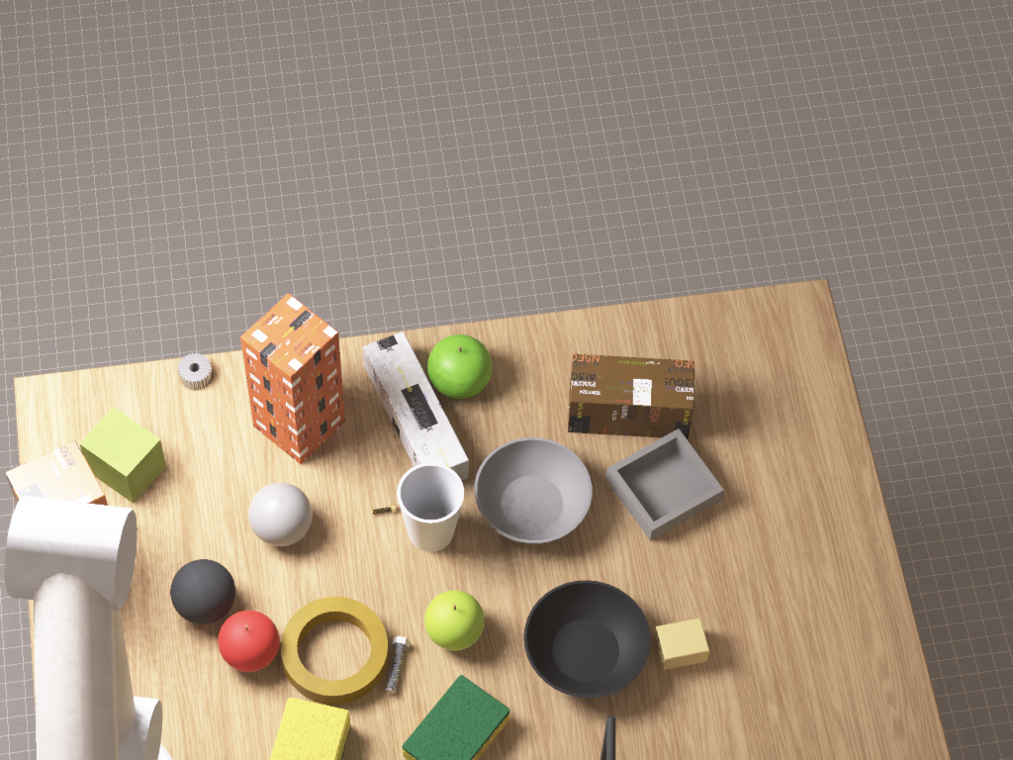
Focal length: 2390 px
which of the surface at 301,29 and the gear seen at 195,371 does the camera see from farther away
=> The surface at 301,29.
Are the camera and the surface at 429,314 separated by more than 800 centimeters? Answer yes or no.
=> No.
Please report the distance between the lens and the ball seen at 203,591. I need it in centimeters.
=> Approx. 242 centimeters.
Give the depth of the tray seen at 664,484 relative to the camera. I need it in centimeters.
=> Approx. 256 centimeters.
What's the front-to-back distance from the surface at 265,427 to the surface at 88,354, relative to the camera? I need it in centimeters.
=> Approx. 76 centimeters.
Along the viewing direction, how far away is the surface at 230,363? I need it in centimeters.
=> Approx. 262 centimeters.
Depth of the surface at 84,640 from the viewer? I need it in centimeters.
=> Approx. 194 centimeters.
